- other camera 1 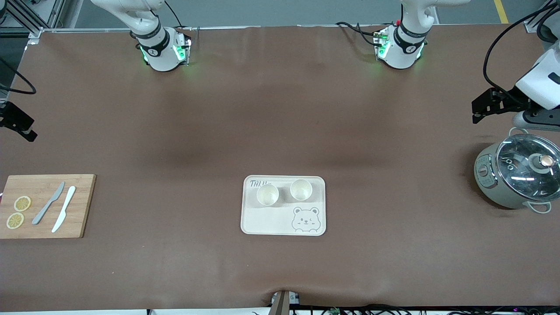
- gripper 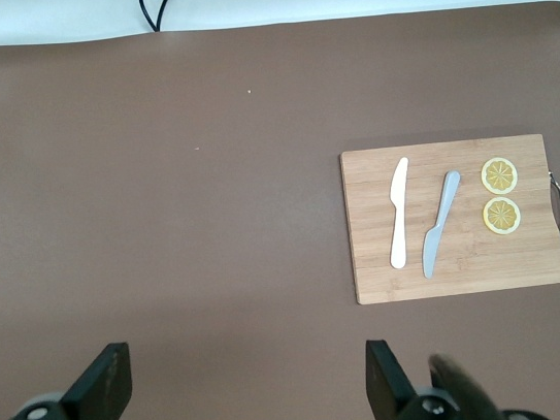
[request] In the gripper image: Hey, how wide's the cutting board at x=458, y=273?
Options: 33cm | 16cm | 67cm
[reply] 33cm
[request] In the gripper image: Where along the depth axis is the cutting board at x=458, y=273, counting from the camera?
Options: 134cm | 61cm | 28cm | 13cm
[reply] 61cm
